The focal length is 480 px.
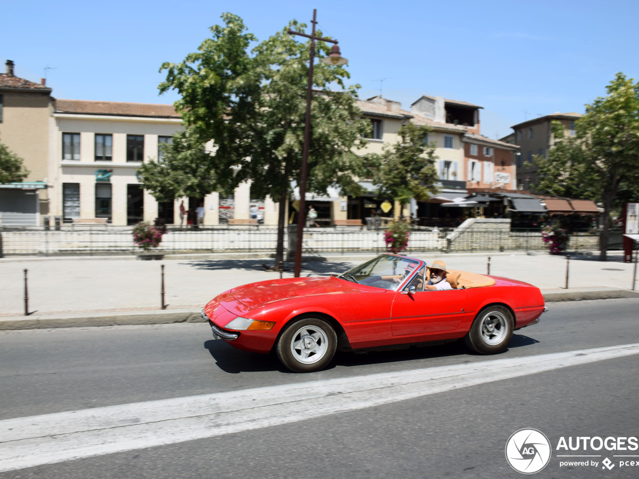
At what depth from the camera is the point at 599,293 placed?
458 inches

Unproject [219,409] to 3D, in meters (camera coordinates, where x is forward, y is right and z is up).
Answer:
(4.40, -0.92, -1.55)

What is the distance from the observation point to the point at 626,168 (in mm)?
20275

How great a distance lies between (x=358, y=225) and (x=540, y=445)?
114ft

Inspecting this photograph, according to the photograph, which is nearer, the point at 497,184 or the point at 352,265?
the point at 352,265

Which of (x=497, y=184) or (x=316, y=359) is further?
(x=497, y=184)

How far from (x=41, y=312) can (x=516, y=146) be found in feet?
176

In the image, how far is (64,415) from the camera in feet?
13.8

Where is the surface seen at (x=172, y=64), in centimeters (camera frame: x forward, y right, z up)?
(1338, -409, 486)

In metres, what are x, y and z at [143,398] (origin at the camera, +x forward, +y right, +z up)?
(4.63, -1.70, -1.53)

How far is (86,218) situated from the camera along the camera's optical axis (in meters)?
36.6

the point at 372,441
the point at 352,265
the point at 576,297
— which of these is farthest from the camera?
the point at 352,265

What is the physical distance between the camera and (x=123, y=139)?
3783cm

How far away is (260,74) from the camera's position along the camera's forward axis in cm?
1390

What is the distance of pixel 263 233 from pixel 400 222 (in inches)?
222

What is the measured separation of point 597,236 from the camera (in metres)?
25.6

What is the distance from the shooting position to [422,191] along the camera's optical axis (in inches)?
1340

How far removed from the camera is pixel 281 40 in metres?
14.4

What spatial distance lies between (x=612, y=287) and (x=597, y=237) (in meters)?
14.9

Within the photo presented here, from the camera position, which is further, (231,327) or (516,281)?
(516,281)

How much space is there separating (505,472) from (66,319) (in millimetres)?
6956

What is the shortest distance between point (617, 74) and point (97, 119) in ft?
112

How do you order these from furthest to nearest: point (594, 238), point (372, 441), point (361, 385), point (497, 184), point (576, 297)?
1. point (497, 184)
2. point (594, 238)
3. point (576, 297)
4. point (361, 385)
5. point (372, 441)
